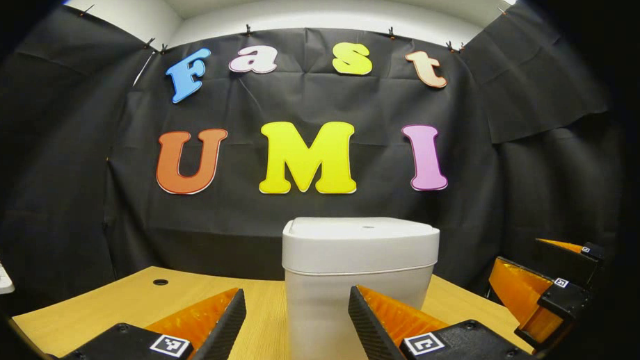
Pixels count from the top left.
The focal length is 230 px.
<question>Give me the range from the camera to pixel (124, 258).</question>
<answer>Pixel (124, 258) has a depth from the camera of 57.0 centimeters.</answer>
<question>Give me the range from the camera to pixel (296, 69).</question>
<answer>Pixel (296, 69) has a depth from the camera of 83.7 centimeters.</answer>
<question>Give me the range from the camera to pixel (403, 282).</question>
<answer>Pixel (403, 282) has a depth from the camera of 20.3 centimeters.</answer>
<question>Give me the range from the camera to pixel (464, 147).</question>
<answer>Pixel (464, 147) has a depth from the camera of 78.6 centimeters.</answer>
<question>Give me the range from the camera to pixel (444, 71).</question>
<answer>Pixel (444, 71) has a depth from the camera of 86.1 centimeters.</answer>
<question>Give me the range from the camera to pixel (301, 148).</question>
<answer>Pixel (301, 148) has a depth from the camera of 76.2 centimeters.</answer>
